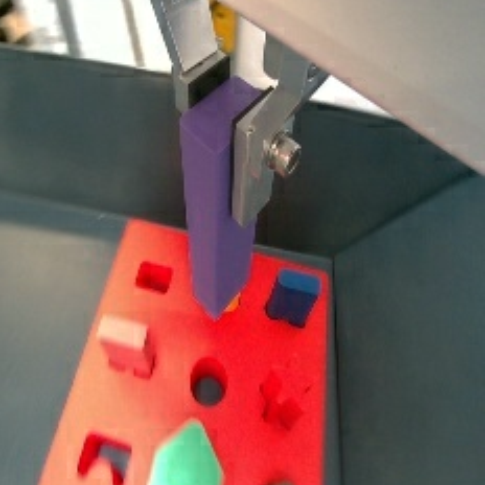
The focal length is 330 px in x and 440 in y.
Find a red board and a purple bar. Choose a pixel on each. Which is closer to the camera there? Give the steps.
Red board: pixel (126, 408), depth ≈ 29.4 cm
Purple bar: pixel (220, 249), depth ≈ 16.3 cm
Depths: 16.3 < 29.4
Closer to the camera: purple bar
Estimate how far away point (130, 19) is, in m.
0.397
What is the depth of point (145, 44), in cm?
41.2
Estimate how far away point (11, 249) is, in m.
0.413
